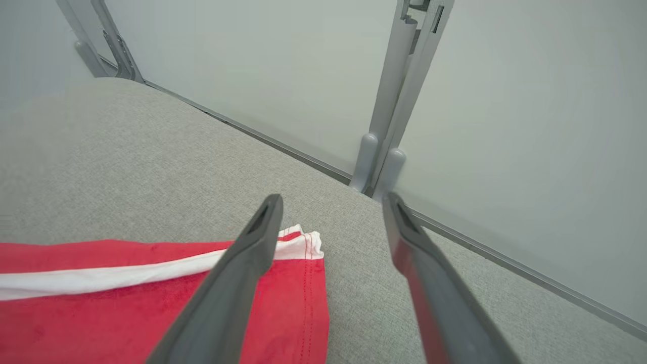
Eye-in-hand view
### is point x=324, y=141 closer than 1 m to the camera
Reply YES or NO.
YES

### What depth would a depth sensor at the camera report for point x=268, y=233 in m? Answer in a sentence.
Measured from the camera, point x=268, y=233 is 0.093 m away.

### what is distance of point x=351, y=179 to the camera
Measure in m. Answer in a sentence.
From where the picture was taken, point x=351, y=179 is about 0.636 m away.

### Quick one: point x=538, y=215 or point x=103, y=13, which is farther out from the camera? Answer in a sentence.
In this photo, of point x=103, y=13 and point x=538, y=215, the more distant one is point x=103, y=13.

### Distance of point x=319, y=23 from the lens in m? Answer in a sentence.
From the viewpoint of this photo, point x=319, y=23 is 0.445 m away.

### Please compute the straight-line distance between point x=324, y=141 and point x=103, y=13. Measure in m. Answer in a sentence.
The 3D distance between point x=324, y=141 and point x=103, y=13 comes to 0.811 m.

### What's the z-distance of point x=517, y=240 from the camera in m? Answer in a sentence.
The camera sees point x=517, y=240 at a depth of 0.501 m.

